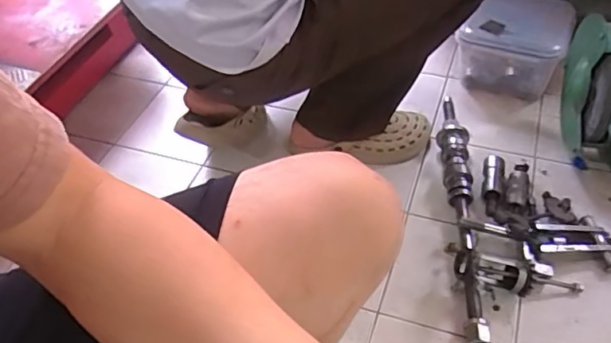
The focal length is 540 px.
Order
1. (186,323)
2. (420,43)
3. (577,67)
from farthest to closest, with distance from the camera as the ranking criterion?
(577,67) > (420,43) > (186,323)

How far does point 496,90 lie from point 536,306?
1.744ft

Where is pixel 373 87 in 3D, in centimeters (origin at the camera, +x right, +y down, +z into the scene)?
(11.9, -14.8, 94.8)

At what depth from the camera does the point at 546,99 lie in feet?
3.684

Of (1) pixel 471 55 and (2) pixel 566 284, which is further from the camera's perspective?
(1) pixel 471 55

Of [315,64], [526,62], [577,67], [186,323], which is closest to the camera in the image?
[186,323]

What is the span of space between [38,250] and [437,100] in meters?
0.925

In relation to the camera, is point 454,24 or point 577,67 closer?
point 454,24

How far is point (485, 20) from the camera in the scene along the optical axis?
1.065 metres

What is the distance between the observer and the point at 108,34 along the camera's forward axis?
123.6 centimetres

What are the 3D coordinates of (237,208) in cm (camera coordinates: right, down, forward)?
(-4.5, 2.5, 36.8)

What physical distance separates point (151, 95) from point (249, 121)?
12.00 inches

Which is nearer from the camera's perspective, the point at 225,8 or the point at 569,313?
the point at 225,8

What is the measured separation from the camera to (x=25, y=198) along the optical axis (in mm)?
281

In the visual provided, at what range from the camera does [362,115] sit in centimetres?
100.9

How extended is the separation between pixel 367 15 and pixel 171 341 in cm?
61.8

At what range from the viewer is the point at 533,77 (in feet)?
3.652

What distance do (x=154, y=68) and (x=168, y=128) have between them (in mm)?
138

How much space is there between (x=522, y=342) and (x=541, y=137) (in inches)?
17.71

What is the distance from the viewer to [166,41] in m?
0.741

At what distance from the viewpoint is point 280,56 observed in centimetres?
71.4

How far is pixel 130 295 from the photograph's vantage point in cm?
29.9

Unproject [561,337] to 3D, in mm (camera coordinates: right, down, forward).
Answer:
(368, 239, 766)
